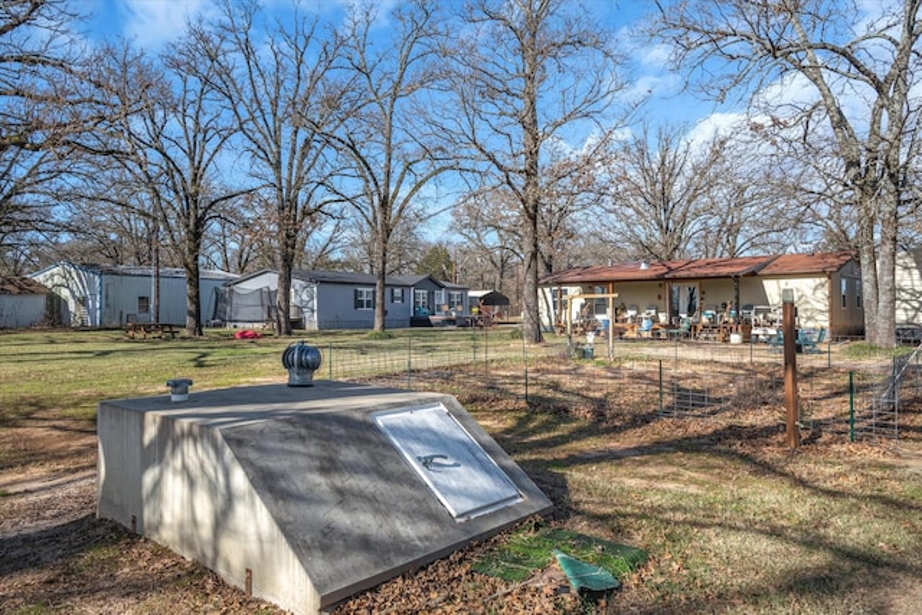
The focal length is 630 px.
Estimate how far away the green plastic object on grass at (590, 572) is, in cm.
363.4
